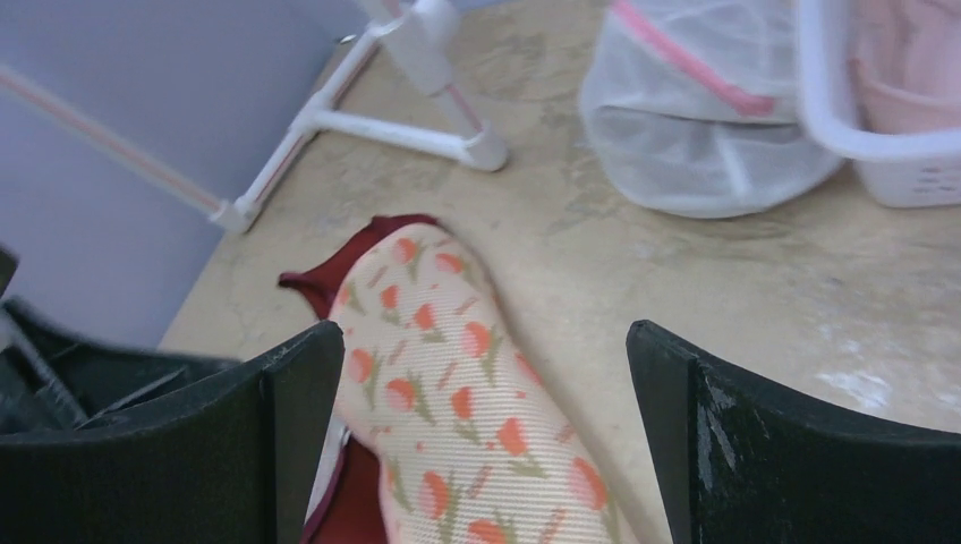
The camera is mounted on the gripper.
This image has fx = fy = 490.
<question>Could you estimate how far the pale pink garment seen at [906, 62] is from the fingertips of the gripper?</question>
<answer>35.3 cm</answer>
